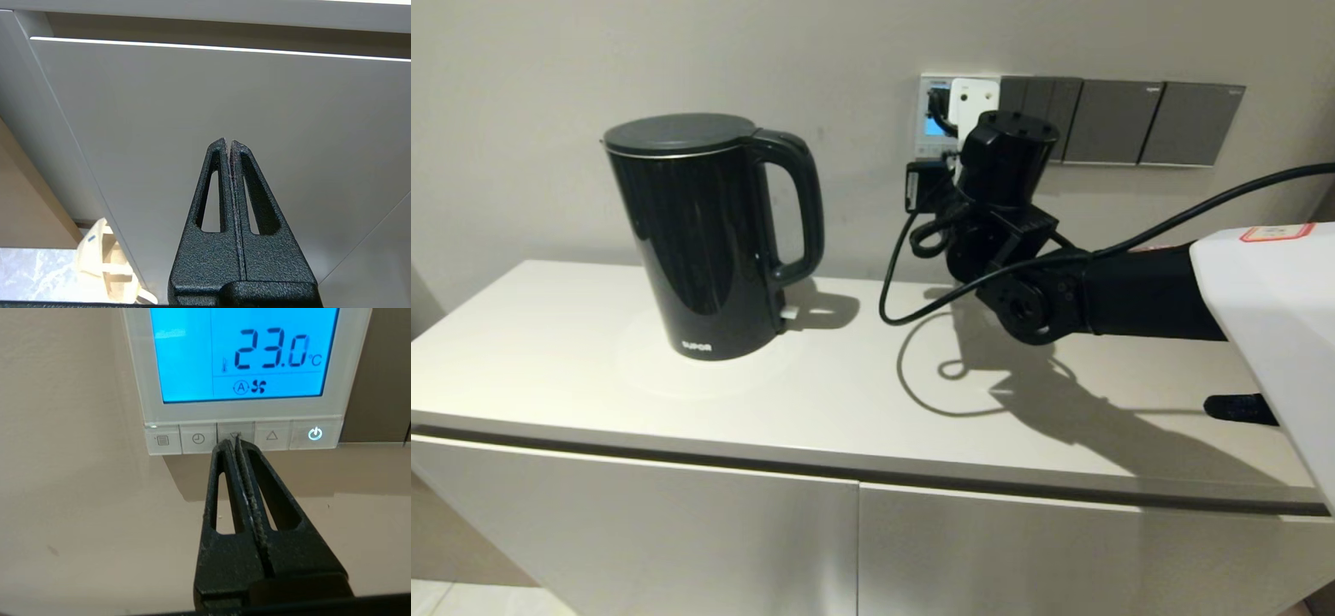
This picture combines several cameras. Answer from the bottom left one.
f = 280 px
(1) Which one is less deep in the scene, the spot at pixel (18, 521) or the wall control panel at (185, 412)?
Solution: The wall control panel at (185, 412).
(2) The spot at pixel (128, 407) — depth?
Solution: 5.1 in.
(3) whats closer to the camera the buttons at (236, 434) or the spot at pixel (195, 328)
Solution: The spot at pixel (195, 328).
(4) What's the depth of the spot at pixel (97, 473) in this frame?
Solution: 5.9 in.
(5) How far does the spot at pixel (130, 465) lie from the point of view of this shot?
Solution: 5.8 in.
